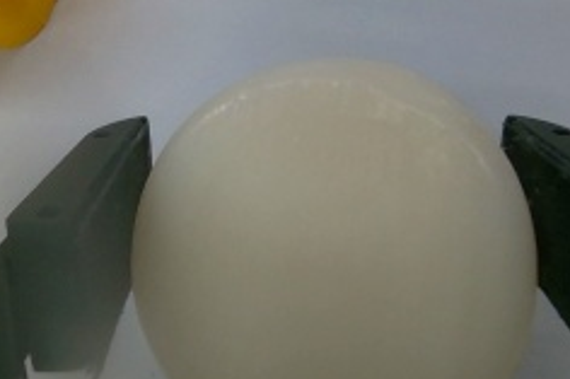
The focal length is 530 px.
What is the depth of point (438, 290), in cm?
7.0
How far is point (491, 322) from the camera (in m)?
0.072
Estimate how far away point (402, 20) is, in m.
0.176
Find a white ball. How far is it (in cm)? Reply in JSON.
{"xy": [334, 247], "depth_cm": 7.1}
